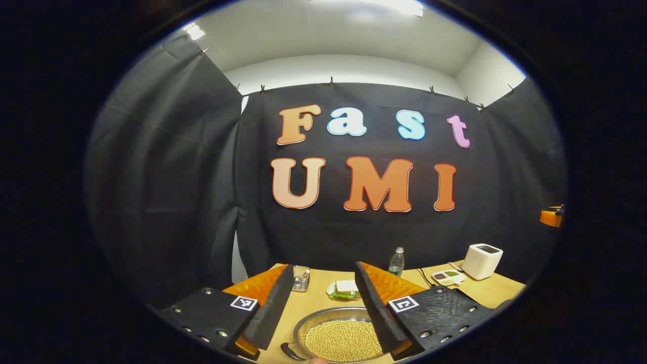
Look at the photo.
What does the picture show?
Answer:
A fisheye view of a two-jawed gripper over a table with a pan of small yellowish beads or beans, a bottle and other items, in front of a dark curtain with large colourful letters.
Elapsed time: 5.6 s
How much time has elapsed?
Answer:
5.6 s
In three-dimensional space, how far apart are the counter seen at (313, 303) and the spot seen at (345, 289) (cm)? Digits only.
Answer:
13.3
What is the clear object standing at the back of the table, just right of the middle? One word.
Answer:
Bottle
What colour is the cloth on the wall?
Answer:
Black
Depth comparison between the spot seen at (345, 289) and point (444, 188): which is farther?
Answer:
point (444, 188)
